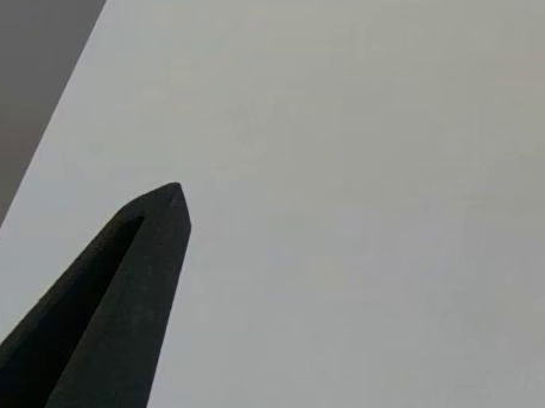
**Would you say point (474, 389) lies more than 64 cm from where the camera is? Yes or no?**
no

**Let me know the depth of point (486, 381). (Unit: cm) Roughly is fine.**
Maybe 30 cm.

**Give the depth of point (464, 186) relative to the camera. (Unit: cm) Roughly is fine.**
37 cm, roughly.

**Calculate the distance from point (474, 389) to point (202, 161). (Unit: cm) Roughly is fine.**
Close to 21 cm.

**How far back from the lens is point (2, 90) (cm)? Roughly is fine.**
Its depth is about 92 cm.

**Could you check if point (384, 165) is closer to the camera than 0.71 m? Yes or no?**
yes

